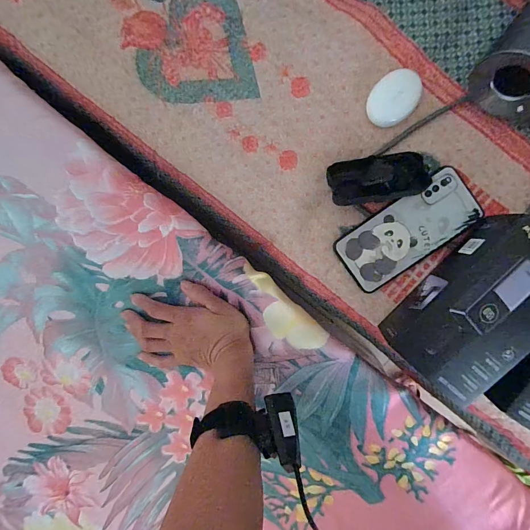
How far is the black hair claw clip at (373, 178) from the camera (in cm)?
37.3
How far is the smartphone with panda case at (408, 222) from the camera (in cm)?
38.8
